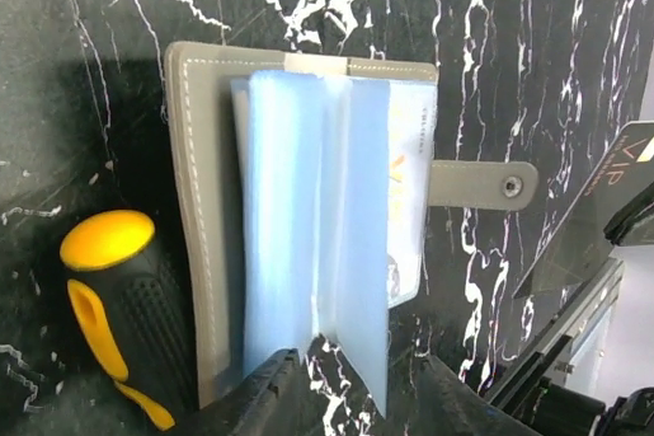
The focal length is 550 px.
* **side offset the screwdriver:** Left 2 inches
